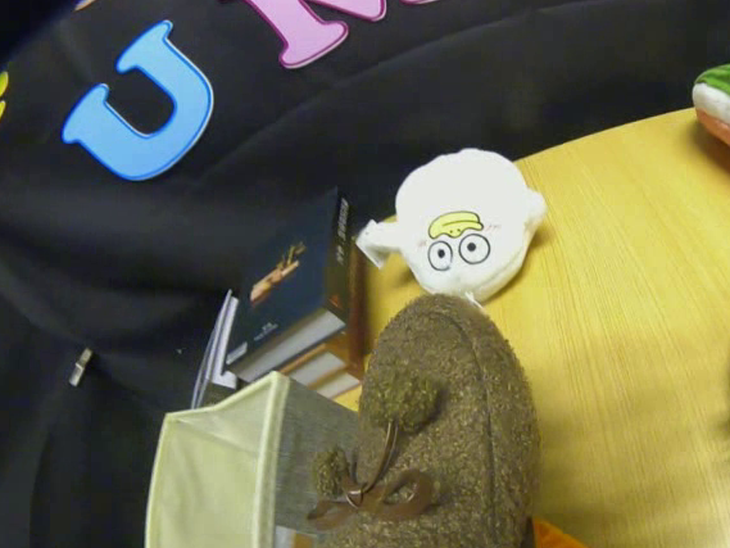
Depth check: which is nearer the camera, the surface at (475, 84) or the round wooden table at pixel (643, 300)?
the round wooden table at pixel (643, 300)
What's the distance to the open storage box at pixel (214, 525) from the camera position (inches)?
12.0 inches
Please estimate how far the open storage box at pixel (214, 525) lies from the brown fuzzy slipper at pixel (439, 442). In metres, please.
0.316 metres
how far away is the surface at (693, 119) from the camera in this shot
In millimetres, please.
420 millimetres
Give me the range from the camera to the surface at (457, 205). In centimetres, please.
39.8 centimetres
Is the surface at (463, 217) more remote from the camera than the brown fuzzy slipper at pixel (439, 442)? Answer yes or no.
yes
